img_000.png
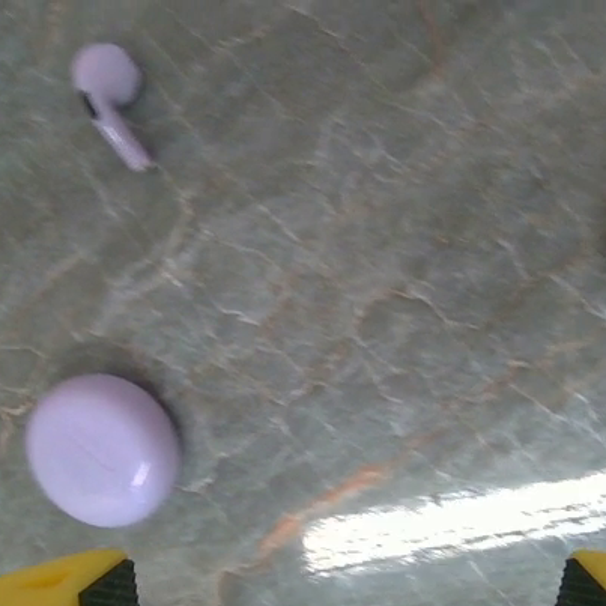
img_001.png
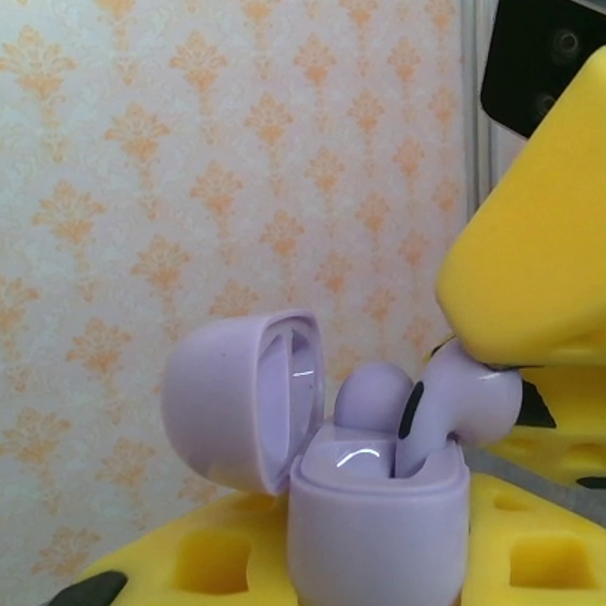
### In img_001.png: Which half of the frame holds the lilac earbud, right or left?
right

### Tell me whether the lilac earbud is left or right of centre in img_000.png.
left

